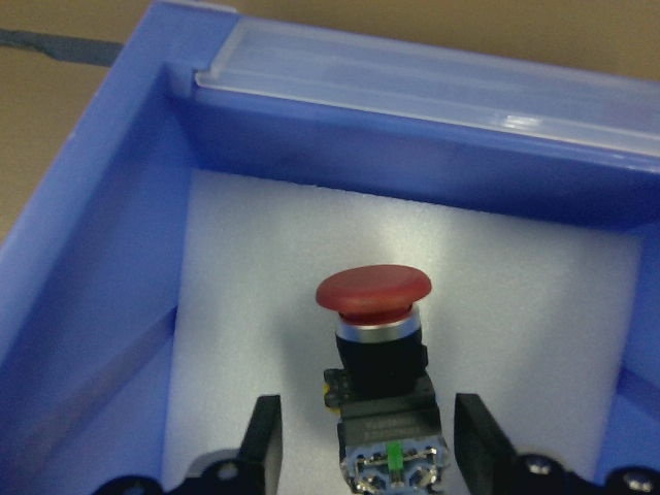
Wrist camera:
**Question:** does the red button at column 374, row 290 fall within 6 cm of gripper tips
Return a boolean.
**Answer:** true

